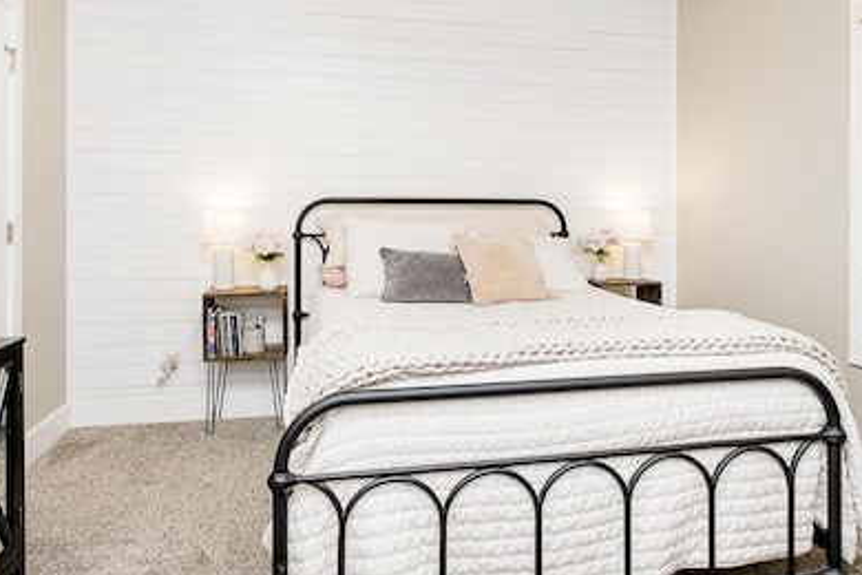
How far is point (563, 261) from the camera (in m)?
3.680
